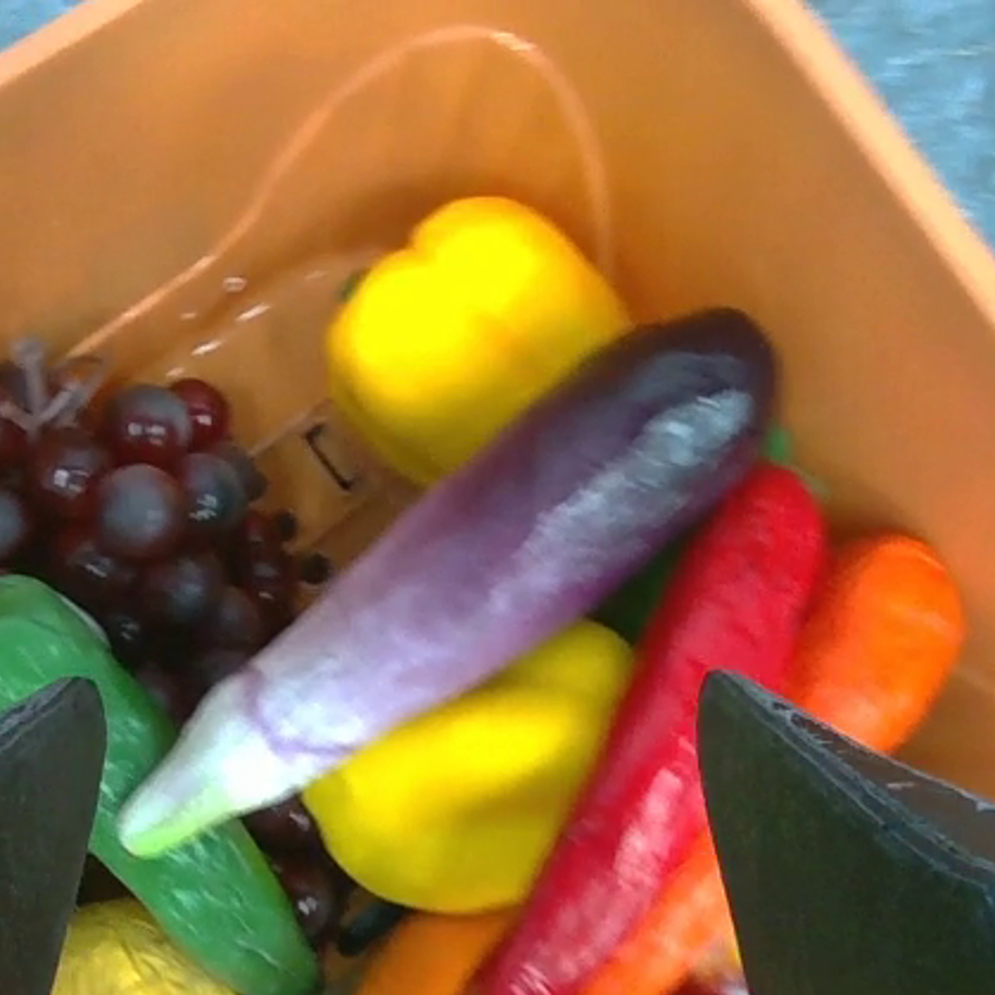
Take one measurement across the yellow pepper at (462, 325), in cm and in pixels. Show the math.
True span ≈ 7.4 cm
Edges: (346, 422), (569, 237)
Span in the image = √((569 - 346)² + (422 - 237)²) = 290 px
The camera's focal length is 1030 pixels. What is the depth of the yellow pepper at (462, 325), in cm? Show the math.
Depth = focal length · true span / span in the image = 1030 · 7.4 / 290 = 26.3 cm
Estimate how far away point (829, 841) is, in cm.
10.1
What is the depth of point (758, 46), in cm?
18.6
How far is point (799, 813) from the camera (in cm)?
10.9
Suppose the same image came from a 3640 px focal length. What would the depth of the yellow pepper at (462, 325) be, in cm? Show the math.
Depth = focal length · true span / span in the image = 3640 · 7.4 / 290 = 92.9 cm
